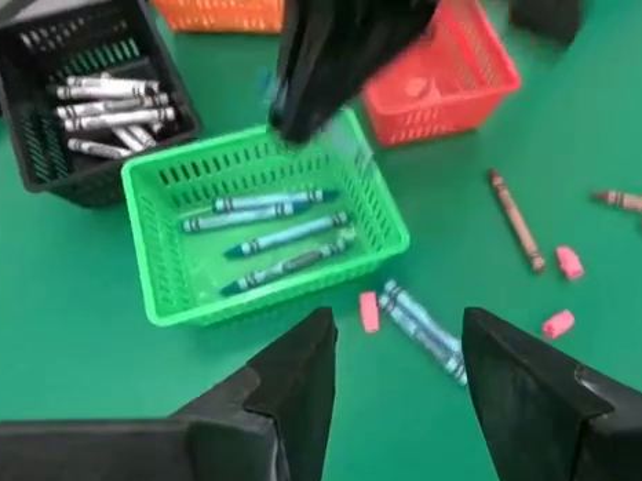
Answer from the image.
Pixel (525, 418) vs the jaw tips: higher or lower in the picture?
Pixel (525, 418) is lower in the picture.
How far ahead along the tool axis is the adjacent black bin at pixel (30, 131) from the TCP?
21.2 cm in the pointing direction.
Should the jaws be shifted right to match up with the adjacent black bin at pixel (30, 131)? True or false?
False
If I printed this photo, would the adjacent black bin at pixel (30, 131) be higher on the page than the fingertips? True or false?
True.
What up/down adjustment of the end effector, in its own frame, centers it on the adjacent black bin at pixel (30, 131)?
You'd move 3.0 cm up.
